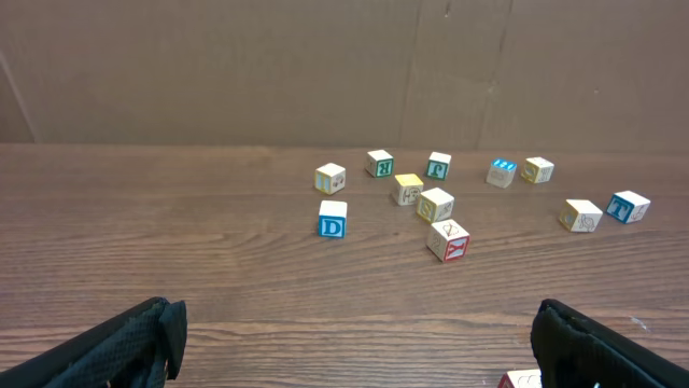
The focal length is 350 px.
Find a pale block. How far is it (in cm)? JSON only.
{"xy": [448, 236], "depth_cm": 35.7}
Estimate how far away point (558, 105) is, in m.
0.611
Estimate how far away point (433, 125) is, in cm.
61.6
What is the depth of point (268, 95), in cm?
57.3
